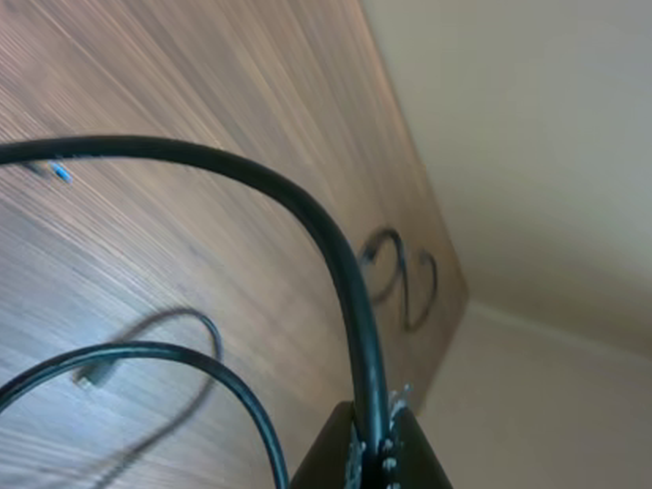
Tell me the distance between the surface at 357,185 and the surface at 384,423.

A string stretched from the surface at 357,185 to the surface at 384,423 would measure 58.5 cm.

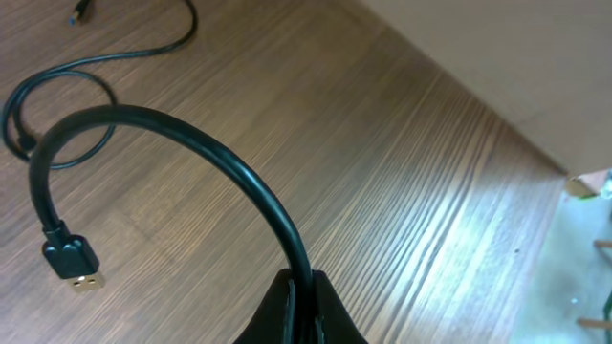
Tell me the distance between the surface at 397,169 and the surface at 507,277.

A string stretched from the surface at 397,169 to the surface at 507,277 would measure 22.3 cm.

